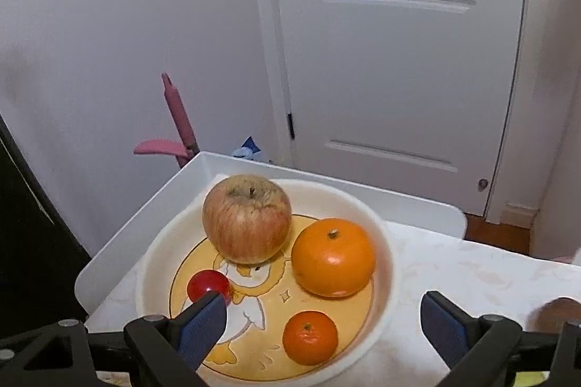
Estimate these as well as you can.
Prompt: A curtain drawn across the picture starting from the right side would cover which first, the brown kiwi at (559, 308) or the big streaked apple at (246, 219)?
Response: The brown kiwi.

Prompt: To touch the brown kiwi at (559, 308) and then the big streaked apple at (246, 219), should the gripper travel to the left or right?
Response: Left.

